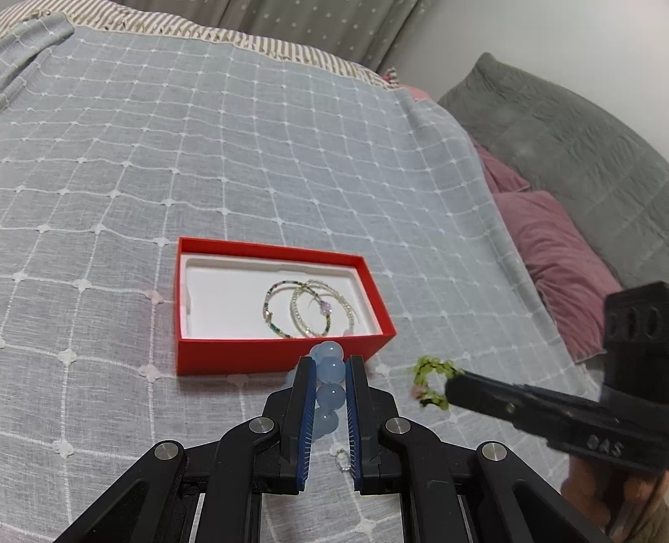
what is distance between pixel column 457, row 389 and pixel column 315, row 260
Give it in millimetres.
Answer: 183 millimetres.
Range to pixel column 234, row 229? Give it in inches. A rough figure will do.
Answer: 14 inches.
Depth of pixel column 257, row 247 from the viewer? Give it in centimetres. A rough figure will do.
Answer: 26 centimetres.
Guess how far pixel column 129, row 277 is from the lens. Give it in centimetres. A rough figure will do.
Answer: 23 centimetres.
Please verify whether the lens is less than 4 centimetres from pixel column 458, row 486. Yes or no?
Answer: No.
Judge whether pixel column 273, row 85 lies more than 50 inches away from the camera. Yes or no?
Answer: No.
